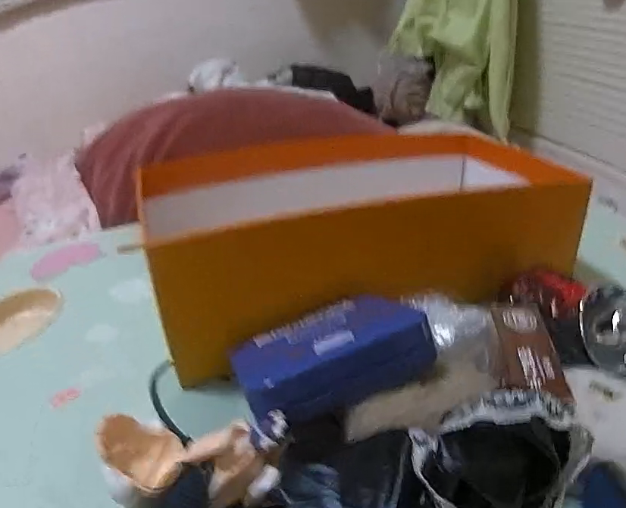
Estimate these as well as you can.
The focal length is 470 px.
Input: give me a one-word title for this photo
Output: clutter
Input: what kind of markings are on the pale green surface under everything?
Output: it has scattered pink, white and tan patches printed on it.
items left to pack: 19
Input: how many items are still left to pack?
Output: 19 items
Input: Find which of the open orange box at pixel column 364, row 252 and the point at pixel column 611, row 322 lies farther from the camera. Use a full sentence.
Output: From the camera's viewpoint, the farther of the open orange box at pixel column 364, row 252 and the point at pixel column 611, row 322 is the open orange box.
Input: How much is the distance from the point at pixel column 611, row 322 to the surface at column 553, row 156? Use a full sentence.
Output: From the point at pixel column 611, row 322 to the surface at column 553, row 156 it is 102.4 cm.
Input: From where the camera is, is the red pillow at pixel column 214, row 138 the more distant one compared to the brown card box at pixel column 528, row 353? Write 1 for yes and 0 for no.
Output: 1
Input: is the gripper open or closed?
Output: i can't tell, since no gripper is clearly visible in the photo.
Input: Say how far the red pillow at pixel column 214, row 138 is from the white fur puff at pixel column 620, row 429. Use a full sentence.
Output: As the crow flies, the red pillow at pixel column 214, row 138 to the white fur puff at pixel column 620, row 429 is 37.9 cm.
